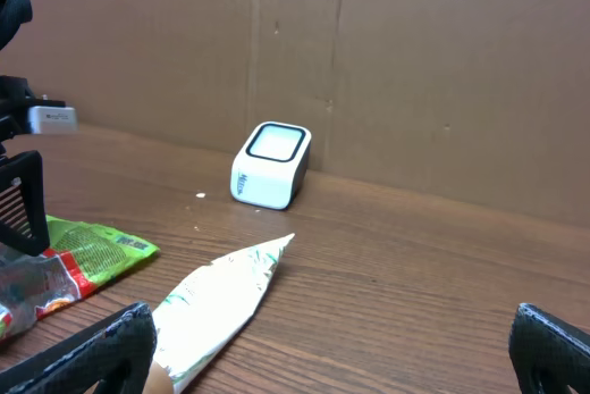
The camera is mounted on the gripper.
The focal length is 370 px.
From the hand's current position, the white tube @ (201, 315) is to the left.
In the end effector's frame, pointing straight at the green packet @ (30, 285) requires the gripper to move down.
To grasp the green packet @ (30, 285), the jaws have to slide left.
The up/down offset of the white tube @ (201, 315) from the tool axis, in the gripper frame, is 13.8 cm down.
